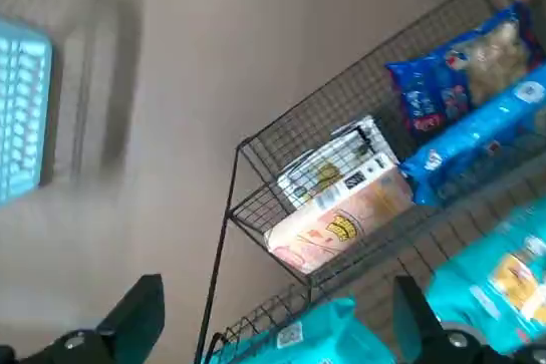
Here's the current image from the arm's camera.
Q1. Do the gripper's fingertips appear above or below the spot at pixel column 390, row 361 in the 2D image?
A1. above

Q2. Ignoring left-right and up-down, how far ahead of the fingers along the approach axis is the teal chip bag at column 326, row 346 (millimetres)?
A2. 50 mm

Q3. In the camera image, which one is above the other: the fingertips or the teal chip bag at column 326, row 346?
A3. the fingertips

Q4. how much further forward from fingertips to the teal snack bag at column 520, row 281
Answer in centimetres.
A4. 4.0 cm

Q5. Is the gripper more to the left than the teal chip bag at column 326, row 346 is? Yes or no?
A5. yes

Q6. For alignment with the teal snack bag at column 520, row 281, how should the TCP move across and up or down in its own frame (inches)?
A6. right 4.7 in, then down 0.8 in

